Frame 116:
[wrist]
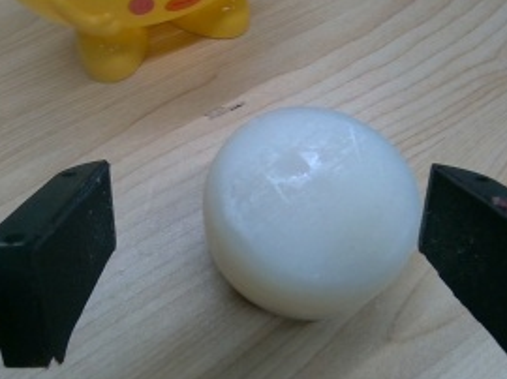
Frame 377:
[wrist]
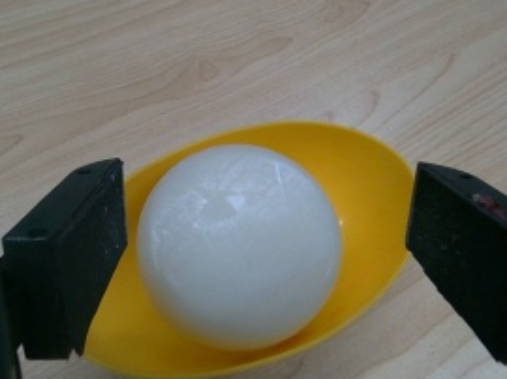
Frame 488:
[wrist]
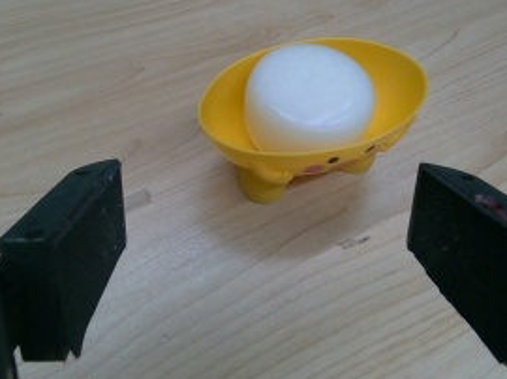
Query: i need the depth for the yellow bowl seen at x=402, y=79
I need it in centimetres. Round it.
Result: 23cm
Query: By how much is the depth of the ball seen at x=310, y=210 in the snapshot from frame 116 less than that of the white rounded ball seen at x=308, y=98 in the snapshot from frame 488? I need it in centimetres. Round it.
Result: 8cm
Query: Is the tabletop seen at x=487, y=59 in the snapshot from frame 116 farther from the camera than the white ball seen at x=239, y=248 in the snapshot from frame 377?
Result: Yes
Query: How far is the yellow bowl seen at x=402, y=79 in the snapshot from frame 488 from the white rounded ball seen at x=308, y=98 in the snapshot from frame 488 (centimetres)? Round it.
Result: 7cm
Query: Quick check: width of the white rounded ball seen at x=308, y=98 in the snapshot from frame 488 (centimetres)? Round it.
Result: 6cm
